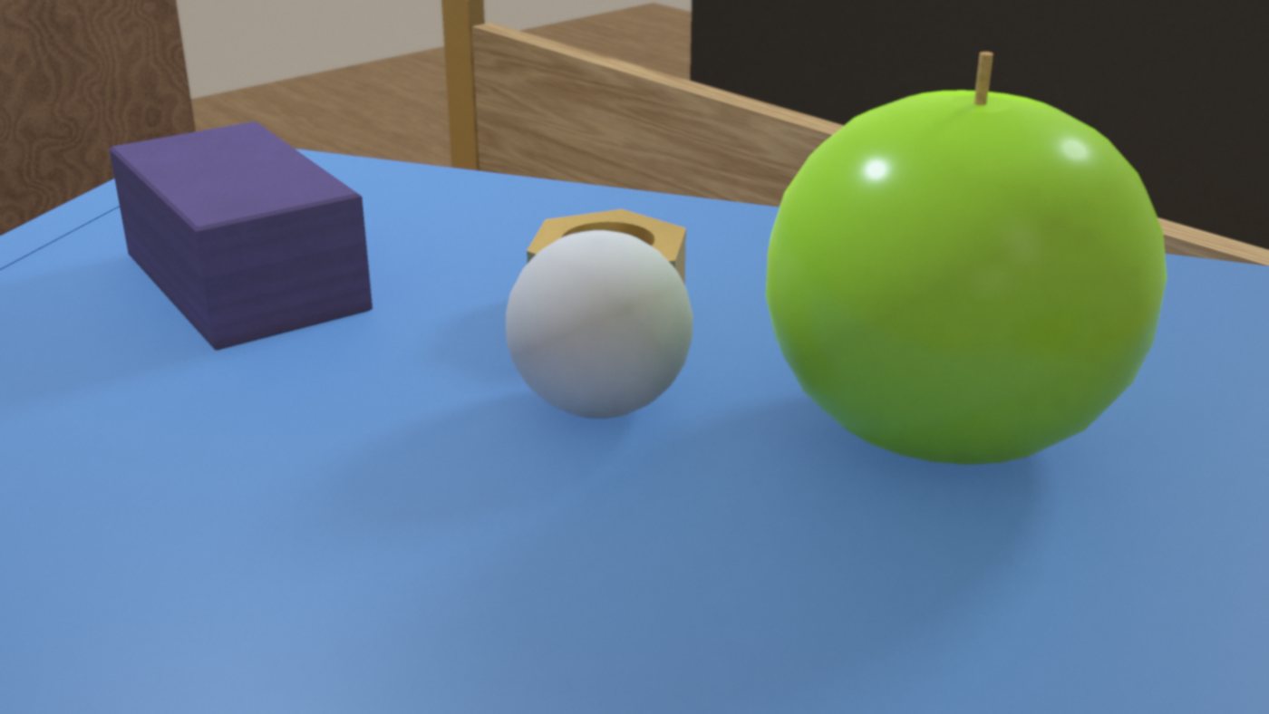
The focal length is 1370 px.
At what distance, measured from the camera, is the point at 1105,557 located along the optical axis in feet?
0.874

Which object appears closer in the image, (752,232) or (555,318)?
(555,318)

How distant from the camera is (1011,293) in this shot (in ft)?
0.825

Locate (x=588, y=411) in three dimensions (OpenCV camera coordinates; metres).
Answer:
(-0.010, 0.012, 0.302)

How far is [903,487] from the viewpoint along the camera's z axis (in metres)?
0.289

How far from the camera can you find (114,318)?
0.361 m

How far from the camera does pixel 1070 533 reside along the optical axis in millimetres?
274

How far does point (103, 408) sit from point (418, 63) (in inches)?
220.63

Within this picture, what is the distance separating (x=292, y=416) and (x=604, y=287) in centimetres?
8.2

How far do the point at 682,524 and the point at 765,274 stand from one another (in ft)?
0.419

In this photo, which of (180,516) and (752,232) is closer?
(180,516)

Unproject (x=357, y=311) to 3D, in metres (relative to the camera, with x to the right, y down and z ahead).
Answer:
(-0.074, -0.012, 0.363)

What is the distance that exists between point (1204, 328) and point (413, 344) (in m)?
0.206

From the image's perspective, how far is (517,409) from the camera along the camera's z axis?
1.045 feet

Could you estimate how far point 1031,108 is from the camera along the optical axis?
10.86 inches

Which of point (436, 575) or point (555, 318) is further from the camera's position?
point (555, 318)

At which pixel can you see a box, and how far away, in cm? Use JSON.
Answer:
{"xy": [243, 232], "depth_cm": 33.6}

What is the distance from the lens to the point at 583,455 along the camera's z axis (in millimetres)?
300
